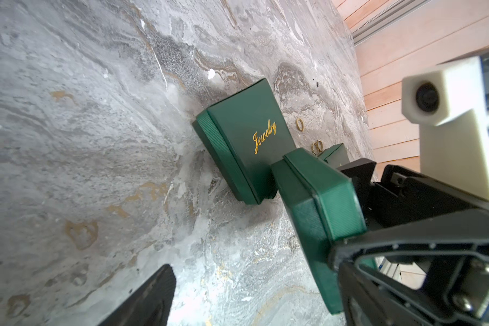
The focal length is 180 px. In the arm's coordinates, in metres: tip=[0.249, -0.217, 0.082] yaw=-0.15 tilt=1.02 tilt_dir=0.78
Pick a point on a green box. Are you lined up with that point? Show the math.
Green box: at (241, 128)
Spot straight below the gripper: (194, 254)
Gap right in the image ≈ 0.013 m
Gap up in the image ≈ 0.092 m
Image right, in the arm's axes = (cos(yaw), sin(yaw)) = (cos(-0.15), sin(-0.15)) = (0.989, -0.149)
Image up, in the arm's axes = (-sin(yaw), cos(yaw)) = (0.149, 0.989)
Move = gap right · image right + gap up · image up = 0.013 · (0.989, -0.149) + 0.092 · (0.149, 0.989) = (0.027, 0.089) m
New position = tip + move = (0.249, -0.217) + (0.027, 0.089) = (0.276, -0.128) m
Length of the move = √(0.027² + 0.089²) = 0.093 m
Lined up (within 0.02 m)? 0.093 ≥ 0.02, so no
